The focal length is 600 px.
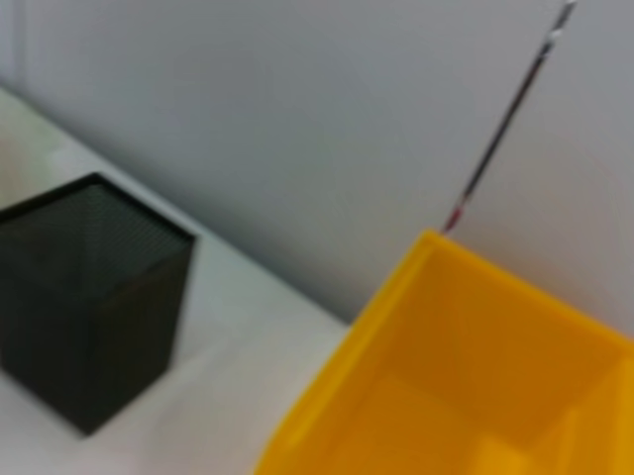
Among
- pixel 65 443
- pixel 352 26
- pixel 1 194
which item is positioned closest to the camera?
pixel 65 443

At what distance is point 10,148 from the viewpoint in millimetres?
439

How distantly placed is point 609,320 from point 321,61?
24.3 centimetres

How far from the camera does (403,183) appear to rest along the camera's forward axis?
39.5cm

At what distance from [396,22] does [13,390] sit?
0.992ft

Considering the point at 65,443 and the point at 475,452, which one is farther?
the point at 475,452

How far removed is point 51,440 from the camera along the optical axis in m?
0.320

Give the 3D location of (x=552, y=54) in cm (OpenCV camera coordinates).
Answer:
(12.4, -10.0, 32.9)

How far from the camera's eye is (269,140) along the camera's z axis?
0.428m

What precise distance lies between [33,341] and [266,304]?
183 millimetres

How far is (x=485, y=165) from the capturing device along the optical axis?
370 millimetres

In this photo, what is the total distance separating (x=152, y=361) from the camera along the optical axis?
34.7cm

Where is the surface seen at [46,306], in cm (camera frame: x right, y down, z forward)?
(-12.6, 3.1, 27.6)

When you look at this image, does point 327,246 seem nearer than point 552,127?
No

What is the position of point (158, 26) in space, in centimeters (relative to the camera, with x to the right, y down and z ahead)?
(-11.8, -15.3, 43.3)

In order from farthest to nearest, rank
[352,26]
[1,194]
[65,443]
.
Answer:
1. [1,194]
2. [352,26]
3. [65,443]

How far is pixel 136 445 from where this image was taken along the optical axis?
13.10 inches

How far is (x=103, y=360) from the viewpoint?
11.62 inches

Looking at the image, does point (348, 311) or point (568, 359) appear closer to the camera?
point (568, 359)

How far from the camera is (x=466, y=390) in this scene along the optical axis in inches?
16.17

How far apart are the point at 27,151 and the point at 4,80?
15.1 cm

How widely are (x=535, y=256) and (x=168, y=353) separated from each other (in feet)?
0.771

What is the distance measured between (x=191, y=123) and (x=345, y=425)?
24.8 cm
